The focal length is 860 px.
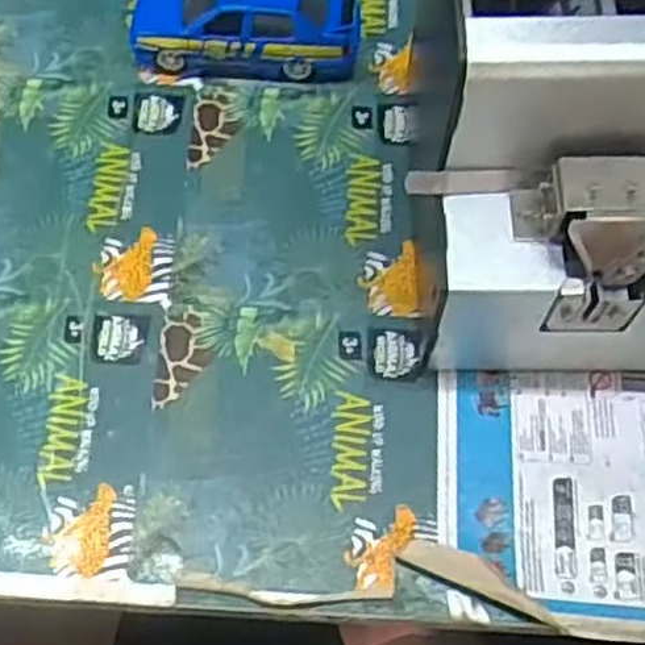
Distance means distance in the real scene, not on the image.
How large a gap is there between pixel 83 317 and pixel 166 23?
0.181 metres

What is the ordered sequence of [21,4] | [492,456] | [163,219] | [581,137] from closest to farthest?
[581,137] → [492,456] → [163,219] → [21,4]

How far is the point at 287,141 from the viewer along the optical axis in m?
0.501

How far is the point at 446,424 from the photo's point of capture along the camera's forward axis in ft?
1.374

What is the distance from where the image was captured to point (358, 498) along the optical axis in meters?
0.400

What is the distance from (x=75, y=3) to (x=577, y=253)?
1.183ft

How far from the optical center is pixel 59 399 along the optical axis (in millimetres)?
421

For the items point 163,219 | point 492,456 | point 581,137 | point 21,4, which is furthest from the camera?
point 21,4

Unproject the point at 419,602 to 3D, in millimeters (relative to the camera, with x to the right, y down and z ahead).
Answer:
(43, 125, 378)

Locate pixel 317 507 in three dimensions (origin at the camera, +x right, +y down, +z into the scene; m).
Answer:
(-0.002, 0.087, 0.397)

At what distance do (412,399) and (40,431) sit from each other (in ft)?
0.605

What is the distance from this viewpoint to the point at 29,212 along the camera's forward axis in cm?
47.3

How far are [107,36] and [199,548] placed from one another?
32.5 cm

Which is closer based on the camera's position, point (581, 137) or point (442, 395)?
point (581, 137)

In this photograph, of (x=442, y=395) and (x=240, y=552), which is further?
(x=442, y=395)

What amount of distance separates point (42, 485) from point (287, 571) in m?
0.125

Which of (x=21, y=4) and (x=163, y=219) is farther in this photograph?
(x=21, y=4)

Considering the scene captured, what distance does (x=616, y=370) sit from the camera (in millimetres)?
436

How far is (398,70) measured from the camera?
525 millimetres

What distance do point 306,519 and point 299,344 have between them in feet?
0.300

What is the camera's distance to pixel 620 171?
0.357 metres

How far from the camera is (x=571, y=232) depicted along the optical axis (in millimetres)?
362

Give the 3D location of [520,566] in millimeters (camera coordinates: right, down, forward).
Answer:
(89, 111, 386)
